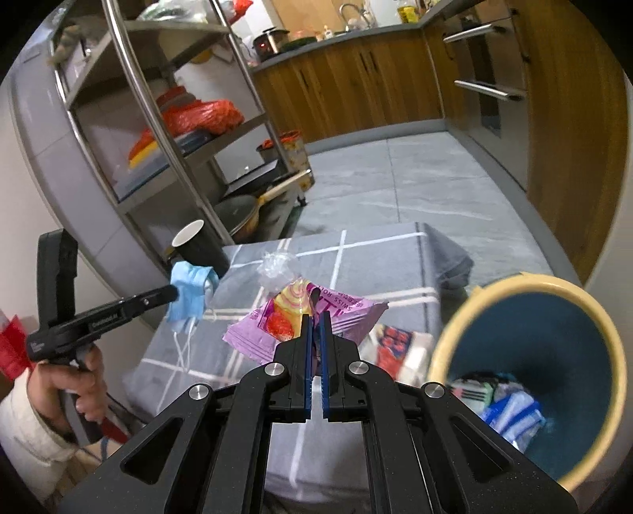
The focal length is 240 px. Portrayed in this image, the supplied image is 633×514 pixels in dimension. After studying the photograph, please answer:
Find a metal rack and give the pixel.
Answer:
(166, 119)

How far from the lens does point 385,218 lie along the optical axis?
32.75 inches

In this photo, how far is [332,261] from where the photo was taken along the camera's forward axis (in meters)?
0.41

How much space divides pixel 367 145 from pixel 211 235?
1355mm

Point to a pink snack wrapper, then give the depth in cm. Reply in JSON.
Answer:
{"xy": [344, 312], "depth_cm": 13.9}

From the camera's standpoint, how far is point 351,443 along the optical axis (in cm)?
19.0

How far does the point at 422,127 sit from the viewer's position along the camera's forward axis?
4.403ft

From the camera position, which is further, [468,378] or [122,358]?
[122,358]

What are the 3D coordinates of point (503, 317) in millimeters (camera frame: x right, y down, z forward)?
(227, 68, 227)

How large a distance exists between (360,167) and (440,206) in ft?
1.95

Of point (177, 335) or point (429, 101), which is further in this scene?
point (429, 101)

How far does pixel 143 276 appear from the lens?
666 mm

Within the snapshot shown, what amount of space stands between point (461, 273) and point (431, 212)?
42.7 centimetres

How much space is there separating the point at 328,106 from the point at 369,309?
1.65m

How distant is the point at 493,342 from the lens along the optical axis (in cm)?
25.5

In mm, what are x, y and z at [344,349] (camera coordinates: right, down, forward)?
(11, 36, 95)

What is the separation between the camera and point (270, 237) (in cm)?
77.5

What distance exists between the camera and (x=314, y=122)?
149.3 centimetres

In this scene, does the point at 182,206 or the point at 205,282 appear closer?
the point at 205,282
